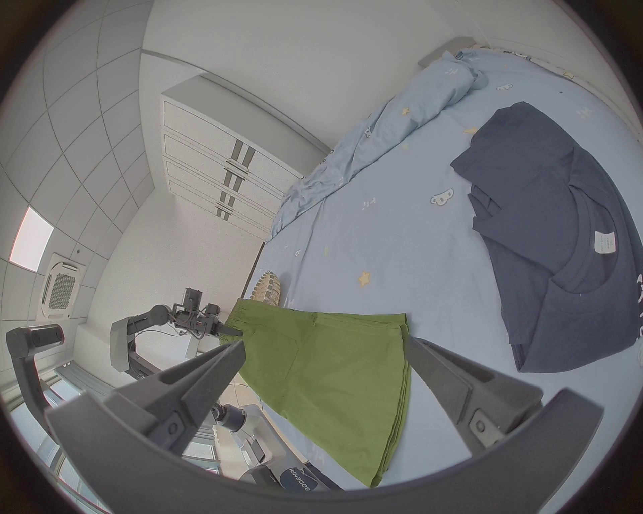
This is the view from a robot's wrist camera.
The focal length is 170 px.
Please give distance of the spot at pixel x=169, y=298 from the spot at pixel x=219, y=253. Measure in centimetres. 126.2 cm
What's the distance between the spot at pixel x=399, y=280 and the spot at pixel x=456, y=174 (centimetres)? 25.2 cm
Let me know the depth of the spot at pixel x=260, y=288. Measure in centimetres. 84.6 cm
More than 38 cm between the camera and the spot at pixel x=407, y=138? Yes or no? yes
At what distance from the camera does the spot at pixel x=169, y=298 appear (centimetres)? 243.0 cm
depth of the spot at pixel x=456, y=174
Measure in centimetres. 27.8 cm
